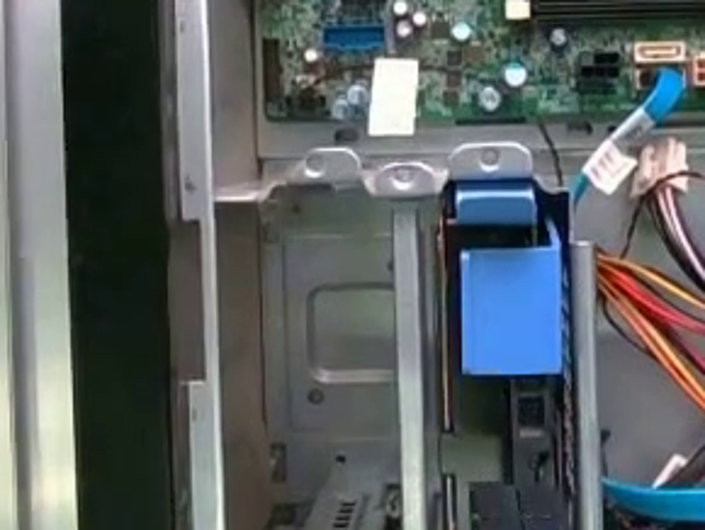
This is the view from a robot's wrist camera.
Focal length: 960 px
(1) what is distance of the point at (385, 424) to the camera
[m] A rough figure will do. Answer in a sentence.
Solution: I'd say 0.36 m.
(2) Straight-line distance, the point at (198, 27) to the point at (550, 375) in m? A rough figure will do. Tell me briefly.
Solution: Approximately 0.10 m.
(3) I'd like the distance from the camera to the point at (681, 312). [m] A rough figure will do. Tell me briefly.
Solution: 0.28 m, roughly.
